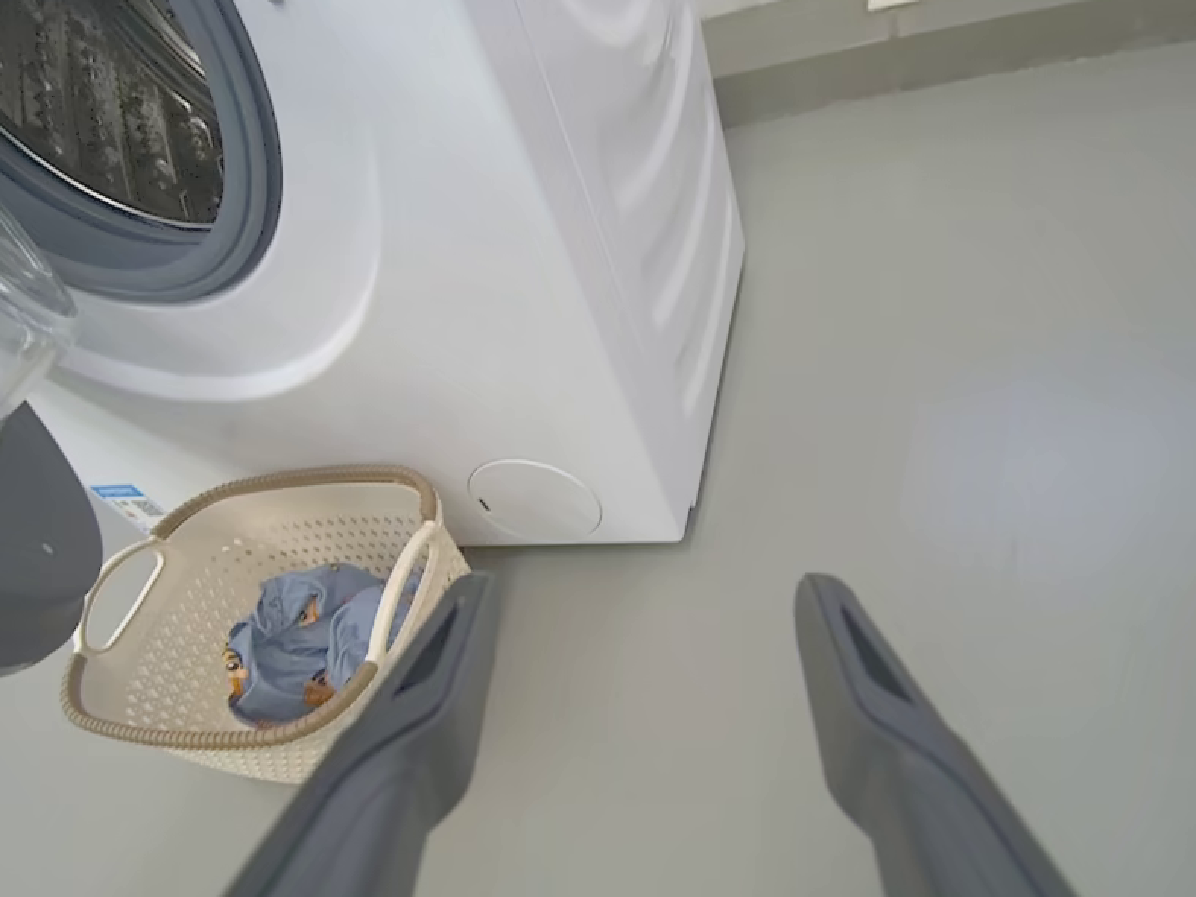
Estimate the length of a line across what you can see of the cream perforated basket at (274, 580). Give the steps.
Physical span ≈ 23.7 cm
Edges: (150, 746), (361, 467)
Span in the image = √((361 − 150)² + (746 − 467)²) = 350 px
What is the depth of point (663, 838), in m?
0.464
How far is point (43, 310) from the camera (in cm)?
40.5
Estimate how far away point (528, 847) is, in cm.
48.7
